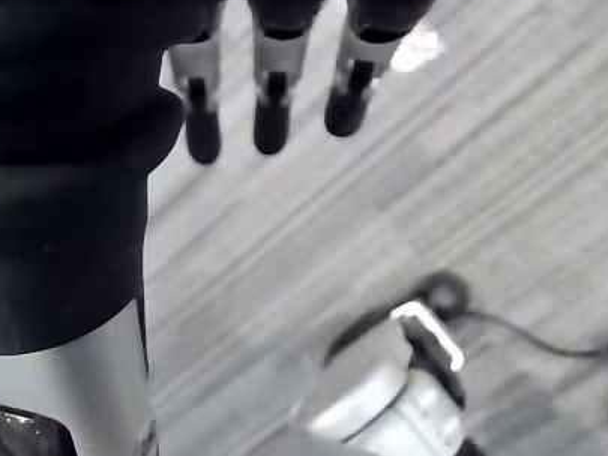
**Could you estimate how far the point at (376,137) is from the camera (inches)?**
Somewhere near 22.7 in.

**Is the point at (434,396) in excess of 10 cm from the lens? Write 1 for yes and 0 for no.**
1

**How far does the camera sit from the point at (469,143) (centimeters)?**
55.4 cm from the camera.

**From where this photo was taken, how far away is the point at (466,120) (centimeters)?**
Somewhere near 55.5 cm.

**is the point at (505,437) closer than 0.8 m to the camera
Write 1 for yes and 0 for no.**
1

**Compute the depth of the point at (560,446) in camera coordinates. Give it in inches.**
It's 21.0 in away.

